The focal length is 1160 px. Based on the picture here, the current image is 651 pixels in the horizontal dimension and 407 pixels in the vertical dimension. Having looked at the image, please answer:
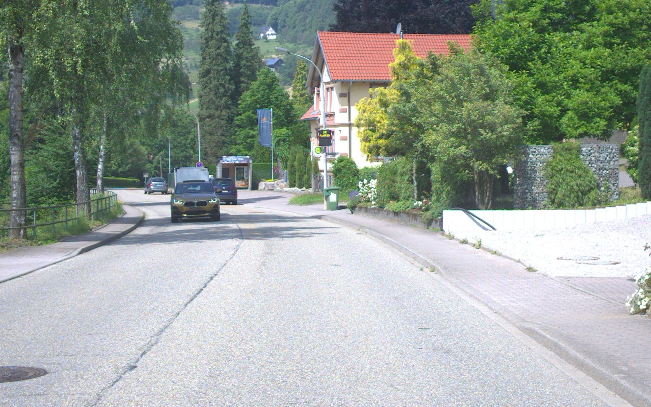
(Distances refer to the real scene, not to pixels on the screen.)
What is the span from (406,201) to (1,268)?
20.9 metres

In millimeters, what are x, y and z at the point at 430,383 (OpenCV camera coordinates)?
(825, 1404, 8913)

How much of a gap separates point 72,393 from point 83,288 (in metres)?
8.87

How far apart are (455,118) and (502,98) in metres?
1.36

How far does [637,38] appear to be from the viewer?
1506 inches

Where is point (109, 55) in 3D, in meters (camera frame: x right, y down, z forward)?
(-6.98, -4.66, 37.83)

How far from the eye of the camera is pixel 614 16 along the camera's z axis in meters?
37.8

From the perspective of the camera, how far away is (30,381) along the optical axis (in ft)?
29.8

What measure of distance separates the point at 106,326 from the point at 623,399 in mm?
6162

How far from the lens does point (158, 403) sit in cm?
804

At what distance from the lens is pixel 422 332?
469 inches

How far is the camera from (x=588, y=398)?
8.32m

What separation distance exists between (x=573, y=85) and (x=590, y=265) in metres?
19.8

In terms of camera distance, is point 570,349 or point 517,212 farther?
point 517,212

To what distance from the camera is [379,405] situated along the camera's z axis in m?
8.04

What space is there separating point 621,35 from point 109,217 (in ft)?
58.9

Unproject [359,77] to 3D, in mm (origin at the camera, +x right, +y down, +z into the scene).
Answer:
(2456, -8327, 79734)

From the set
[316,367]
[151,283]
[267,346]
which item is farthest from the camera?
[151,283]

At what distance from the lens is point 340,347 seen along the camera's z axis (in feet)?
35.5

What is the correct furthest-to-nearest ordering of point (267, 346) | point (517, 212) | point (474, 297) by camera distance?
point (517, 212), point (474, 297), point (267, 346)

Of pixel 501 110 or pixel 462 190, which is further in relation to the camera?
pixel 462 190

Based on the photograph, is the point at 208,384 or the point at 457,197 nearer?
the point at 208,384

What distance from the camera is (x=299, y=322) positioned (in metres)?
12.7
